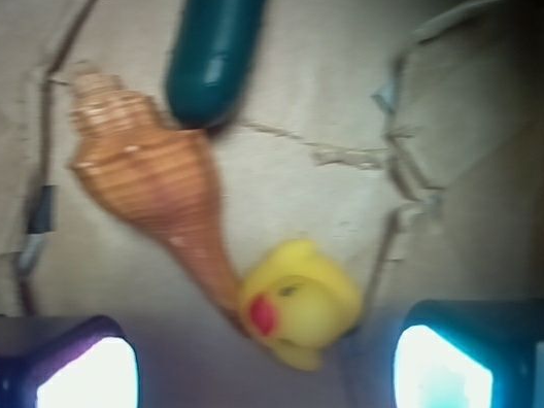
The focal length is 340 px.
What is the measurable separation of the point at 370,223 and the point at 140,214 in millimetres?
68

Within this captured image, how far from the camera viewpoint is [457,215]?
0.11m

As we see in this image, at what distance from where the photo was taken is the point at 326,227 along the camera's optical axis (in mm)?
106

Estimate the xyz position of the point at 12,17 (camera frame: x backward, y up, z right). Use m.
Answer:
(-0.093, 0.058, -0.079)

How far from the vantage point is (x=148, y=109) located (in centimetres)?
8.3

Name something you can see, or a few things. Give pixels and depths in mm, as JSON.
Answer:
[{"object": "yellow duck", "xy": [300, 302], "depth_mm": 84}, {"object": "tan spiral seashell", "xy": [147, 181], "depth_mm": 77}]

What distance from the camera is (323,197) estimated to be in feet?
0.35

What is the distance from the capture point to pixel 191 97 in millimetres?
86

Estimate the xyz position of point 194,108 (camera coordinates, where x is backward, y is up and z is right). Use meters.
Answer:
(-0.087, 0.025, -0.020)

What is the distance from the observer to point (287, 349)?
0.291 ft

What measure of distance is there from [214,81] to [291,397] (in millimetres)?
93

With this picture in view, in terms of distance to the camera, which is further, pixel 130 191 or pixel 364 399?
pixel 364 399

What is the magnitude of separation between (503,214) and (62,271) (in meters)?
0.14

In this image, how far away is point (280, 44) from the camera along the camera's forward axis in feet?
0.35

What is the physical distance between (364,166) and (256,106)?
38 millimetres

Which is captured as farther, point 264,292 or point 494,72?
point 494,72

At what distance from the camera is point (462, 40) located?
111 mm
